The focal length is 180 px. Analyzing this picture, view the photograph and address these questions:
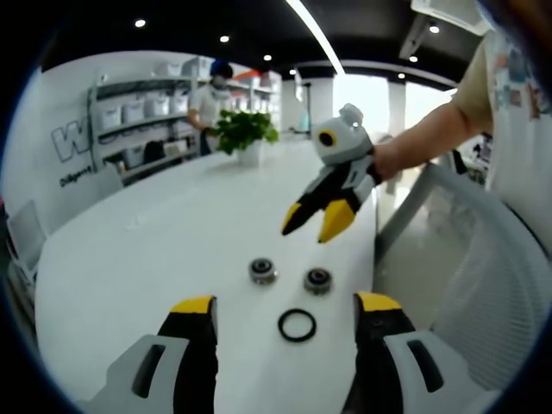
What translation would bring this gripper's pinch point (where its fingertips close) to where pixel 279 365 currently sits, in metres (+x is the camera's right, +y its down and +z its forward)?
(-0.005, 0.107, 0.032)

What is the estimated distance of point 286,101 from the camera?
14.580 feet

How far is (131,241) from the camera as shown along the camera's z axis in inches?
13.42

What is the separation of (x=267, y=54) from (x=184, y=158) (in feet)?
11.31

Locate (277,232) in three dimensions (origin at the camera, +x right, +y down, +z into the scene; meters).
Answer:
(-0.009, 0.042, 0.376)

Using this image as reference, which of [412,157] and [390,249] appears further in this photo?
[390,249]

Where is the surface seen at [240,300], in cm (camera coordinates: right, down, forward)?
(-5.7, 12.3, 22.9)

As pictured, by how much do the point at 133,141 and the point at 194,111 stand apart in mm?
1431

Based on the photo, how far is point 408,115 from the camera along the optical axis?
11.748 ft

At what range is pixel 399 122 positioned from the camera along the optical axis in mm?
3815

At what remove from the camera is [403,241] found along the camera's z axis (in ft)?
0.93

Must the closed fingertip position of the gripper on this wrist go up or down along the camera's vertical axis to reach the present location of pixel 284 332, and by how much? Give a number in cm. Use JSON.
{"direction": "down", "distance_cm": 8.3}

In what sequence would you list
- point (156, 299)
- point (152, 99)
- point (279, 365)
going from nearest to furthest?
1. point (279, 365)
2. point (156, 299)
3. point (152, 99)

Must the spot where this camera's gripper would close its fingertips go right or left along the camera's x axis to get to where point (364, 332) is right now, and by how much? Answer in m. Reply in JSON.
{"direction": "right", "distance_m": 0.035}

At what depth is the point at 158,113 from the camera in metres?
1.54

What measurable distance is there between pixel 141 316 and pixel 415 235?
46.2 cm

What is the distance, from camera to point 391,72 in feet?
10.58

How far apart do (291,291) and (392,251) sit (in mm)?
211

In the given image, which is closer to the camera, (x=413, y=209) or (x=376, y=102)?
(x=413, y=209)

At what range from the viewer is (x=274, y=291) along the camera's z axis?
24.3 centimetres

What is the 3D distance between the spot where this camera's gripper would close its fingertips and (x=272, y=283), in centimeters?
15.1

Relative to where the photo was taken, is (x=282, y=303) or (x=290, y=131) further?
(x=290, y=131)

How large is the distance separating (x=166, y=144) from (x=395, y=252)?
2558 mm

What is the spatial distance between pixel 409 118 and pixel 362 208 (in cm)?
515.0

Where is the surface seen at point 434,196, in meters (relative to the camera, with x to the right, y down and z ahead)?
(0.253, -0.026, 0.227)

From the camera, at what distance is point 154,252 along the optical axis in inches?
12.37

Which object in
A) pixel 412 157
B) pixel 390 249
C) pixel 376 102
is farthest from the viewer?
pixel 376 102
